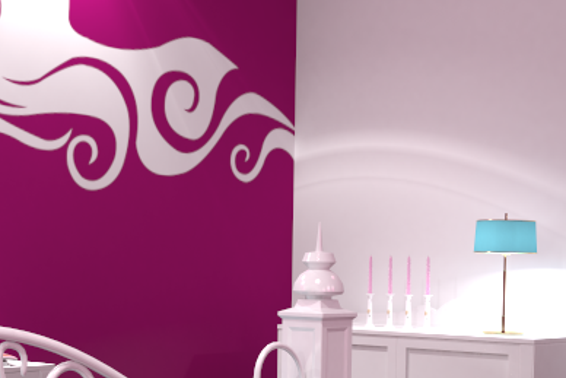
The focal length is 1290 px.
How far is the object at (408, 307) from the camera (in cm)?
502.7
